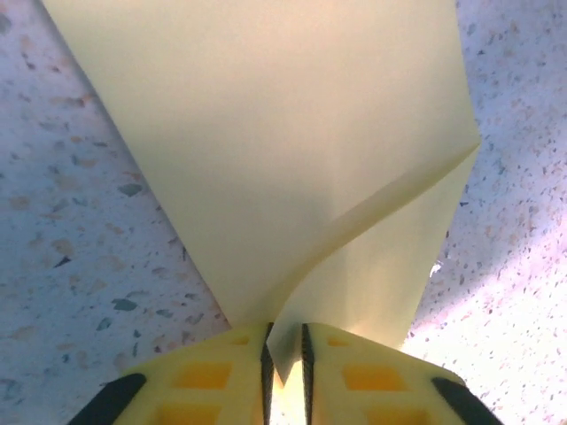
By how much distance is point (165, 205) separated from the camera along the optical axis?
2.99 inches

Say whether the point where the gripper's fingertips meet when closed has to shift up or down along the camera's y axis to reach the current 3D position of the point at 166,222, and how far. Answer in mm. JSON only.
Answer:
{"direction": "up", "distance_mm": 32}

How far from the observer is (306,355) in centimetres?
7.4

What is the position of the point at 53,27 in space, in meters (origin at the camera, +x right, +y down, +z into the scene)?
(-0.041, -0.033, 0.061)

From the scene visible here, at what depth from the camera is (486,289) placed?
13.7cm

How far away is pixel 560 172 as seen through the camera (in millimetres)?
140

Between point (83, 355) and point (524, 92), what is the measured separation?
0.155 metres

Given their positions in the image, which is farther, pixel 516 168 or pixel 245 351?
pixel 516 168

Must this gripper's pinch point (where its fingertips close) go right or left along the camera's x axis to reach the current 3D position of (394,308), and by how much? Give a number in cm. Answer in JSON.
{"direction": "right", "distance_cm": 3.5}

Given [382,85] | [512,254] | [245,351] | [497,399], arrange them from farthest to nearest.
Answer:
[497,399], [512,254], [382,85], [245,351]

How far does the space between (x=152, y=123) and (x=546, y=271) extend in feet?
0.567

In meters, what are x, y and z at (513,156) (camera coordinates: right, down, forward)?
(0.084, -0.020, 0.125)

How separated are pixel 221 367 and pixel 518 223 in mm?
129

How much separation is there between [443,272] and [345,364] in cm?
7.2

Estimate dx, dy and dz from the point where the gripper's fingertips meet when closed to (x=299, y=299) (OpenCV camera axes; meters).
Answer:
(0.003, -0.010, 0.002)

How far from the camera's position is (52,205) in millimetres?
68

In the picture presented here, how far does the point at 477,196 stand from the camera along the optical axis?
12.1cm

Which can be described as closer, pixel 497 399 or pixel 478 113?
pixel 478 113

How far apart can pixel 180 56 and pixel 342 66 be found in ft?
0.129

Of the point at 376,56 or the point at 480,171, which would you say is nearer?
the point at 376,56

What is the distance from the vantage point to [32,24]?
2.36 inches

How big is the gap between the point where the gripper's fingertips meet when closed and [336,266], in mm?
24

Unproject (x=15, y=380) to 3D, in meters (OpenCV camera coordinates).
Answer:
(-0.056, 0.035, 0.072)

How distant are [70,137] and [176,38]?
0.094 ft

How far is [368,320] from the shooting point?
0.357 feet

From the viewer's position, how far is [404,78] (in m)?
0.095

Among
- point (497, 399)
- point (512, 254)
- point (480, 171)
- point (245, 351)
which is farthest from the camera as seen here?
point (497, 399)
